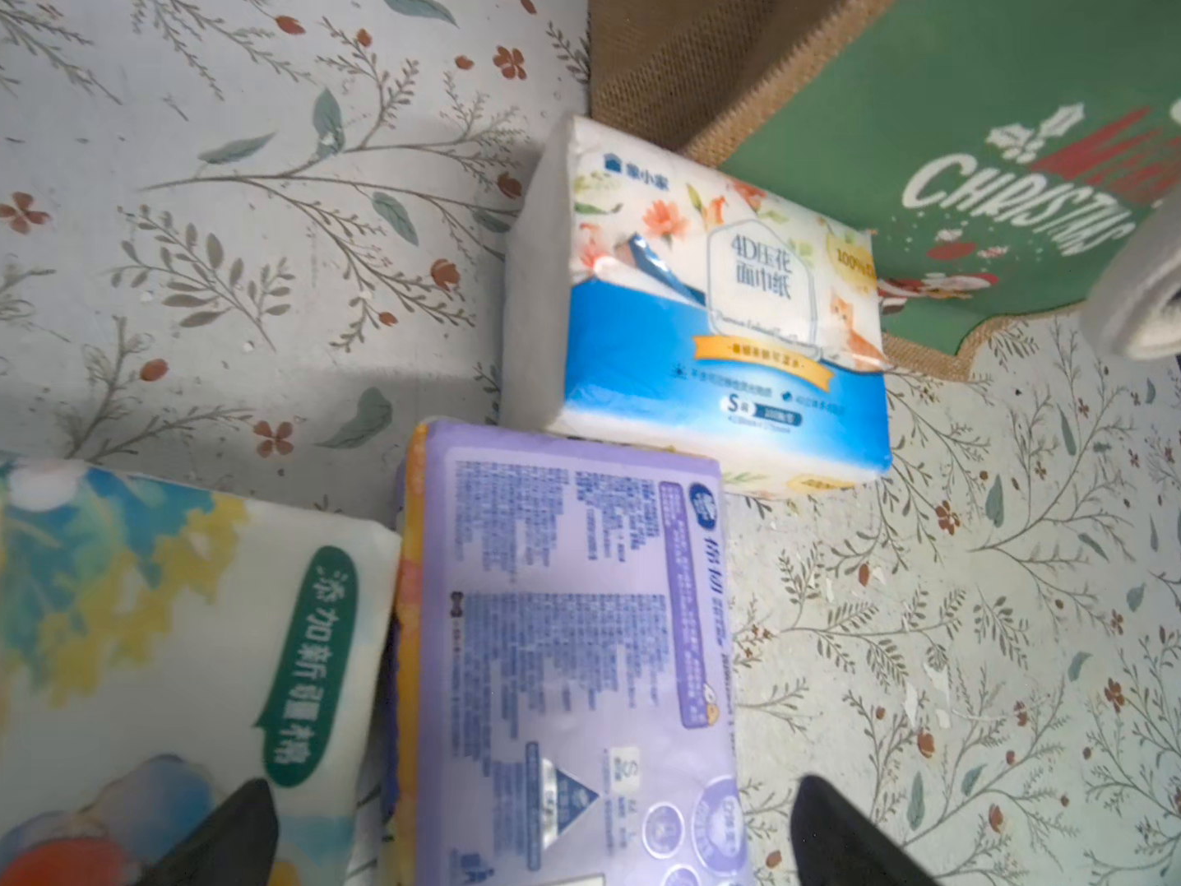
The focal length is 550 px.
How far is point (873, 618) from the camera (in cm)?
27.0
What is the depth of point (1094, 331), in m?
0.164
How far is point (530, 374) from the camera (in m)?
0.177
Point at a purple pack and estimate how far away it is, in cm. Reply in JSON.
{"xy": [567, 848], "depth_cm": 12.9}
